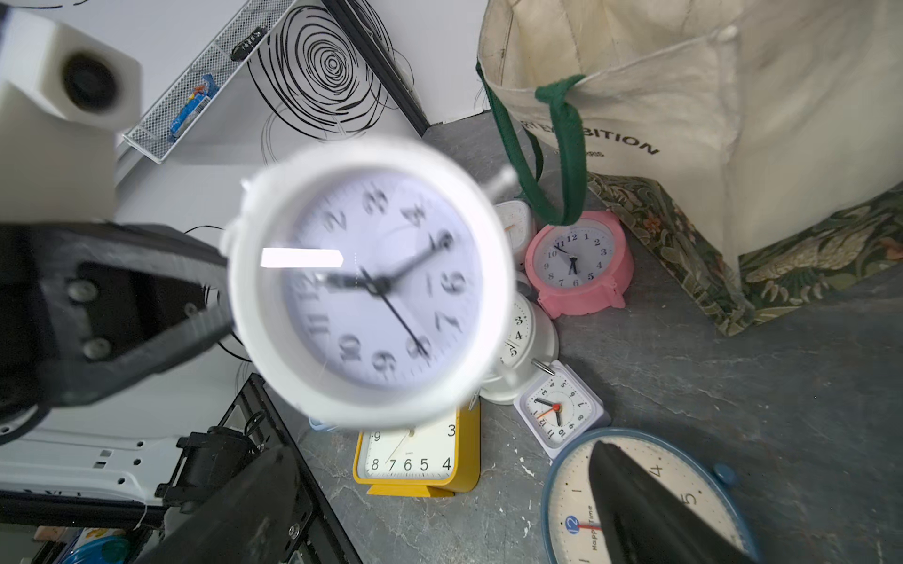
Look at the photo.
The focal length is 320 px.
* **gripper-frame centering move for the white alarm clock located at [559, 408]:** right 10.3 cm and down 13.3 cm
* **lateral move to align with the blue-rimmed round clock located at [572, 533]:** right 9.4 cm
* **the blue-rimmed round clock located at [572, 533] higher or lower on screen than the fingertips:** lower
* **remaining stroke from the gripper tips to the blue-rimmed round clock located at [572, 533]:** 6.7 cm
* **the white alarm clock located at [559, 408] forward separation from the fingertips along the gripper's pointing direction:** 14.3 cm
